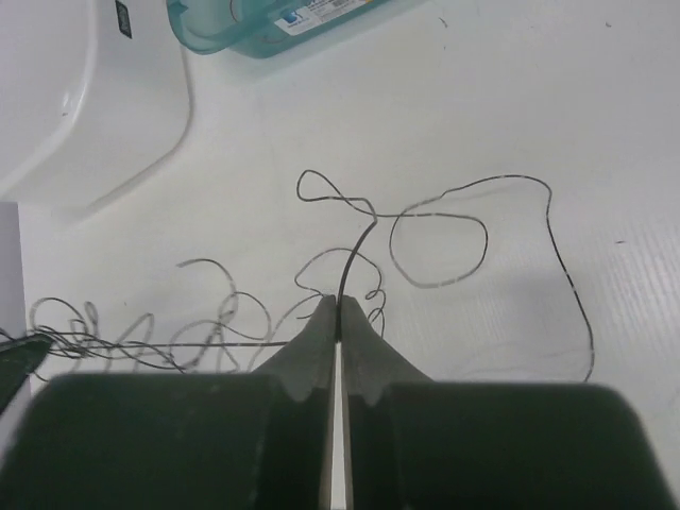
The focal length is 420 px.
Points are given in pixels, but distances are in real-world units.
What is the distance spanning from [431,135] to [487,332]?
0.589ft

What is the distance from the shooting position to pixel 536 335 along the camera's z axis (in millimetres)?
321

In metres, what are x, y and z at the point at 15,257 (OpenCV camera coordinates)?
(-0.621, -0.006, 0.782)

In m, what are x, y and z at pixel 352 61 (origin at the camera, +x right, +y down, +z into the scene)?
(0.011, -0.204, 0.422)

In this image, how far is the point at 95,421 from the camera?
32 millimetres

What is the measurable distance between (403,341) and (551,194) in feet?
0.570

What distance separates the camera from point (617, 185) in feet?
0.986

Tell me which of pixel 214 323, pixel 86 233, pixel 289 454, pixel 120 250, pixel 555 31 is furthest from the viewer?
pixel 86 233

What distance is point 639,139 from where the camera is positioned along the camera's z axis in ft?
0.972

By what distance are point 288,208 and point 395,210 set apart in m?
0.125

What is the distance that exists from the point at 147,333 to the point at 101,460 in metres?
0.584

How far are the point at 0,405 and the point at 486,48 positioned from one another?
47.7 cm

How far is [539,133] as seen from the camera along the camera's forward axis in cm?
33.0

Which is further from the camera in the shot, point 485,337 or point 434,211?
point 434,211

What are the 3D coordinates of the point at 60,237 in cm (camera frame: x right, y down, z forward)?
(-47.1, -3.9, 68.7)

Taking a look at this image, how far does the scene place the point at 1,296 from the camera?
75.1cm

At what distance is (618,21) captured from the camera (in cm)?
30.8

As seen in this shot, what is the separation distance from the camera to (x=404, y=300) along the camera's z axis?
37.7 cm

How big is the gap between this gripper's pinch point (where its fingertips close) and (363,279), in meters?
0.251

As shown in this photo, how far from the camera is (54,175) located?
0.488 metres

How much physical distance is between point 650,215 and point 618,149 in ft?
0.175

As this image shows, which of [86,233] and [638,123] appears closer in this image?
[638,123]

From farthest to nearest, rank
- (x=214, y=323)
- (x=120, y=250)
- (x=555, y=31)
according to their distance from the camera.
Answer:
(x=120, y=250)
(x=214, y=323)
(x=555, y=31)

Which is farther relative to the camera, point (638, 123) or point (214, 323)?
point (214, 323)

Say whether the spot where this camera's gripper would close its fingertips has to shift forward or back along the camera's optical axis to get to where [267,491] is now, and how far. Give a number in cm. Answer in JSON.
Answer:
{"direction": "back", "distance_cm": 11.3}

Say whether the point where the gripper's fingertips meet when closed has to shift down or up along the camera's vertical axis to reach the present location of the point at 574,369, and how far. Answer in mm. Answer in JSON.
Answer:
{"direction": "down", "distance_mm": 64}

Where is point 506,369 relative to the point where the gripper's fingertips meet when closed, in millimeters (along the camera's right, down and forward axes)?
(134, 69, 182)
